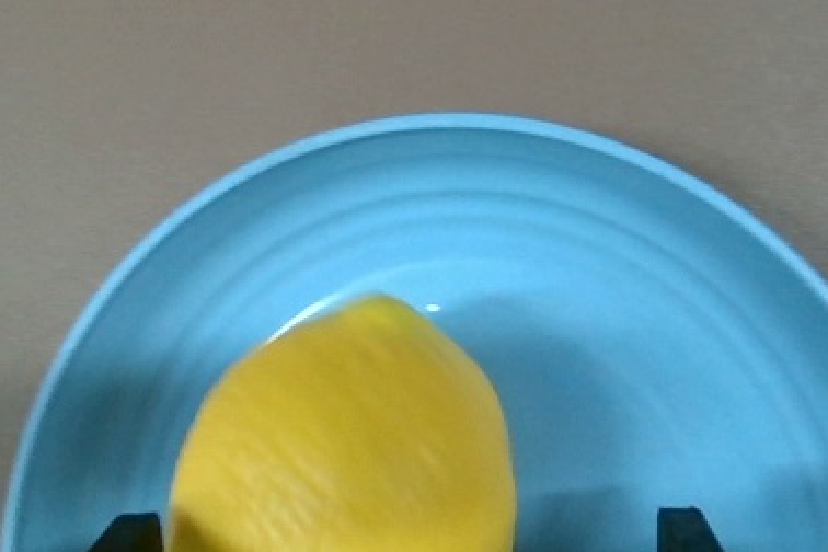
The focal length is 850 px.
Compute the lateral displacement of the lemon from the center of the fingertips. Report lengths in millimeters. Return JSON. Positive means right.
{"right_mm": -9}
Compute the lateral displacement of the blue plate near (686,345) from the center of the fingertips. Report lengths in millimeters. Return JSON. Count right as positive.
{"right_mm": 55}
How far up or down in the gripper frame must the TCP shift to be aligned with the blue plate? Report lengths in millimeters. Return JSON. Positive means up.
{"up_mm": 32}
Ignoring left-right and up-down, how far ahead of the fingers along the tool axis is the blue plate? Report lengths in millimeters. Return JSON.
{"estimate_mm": 13}
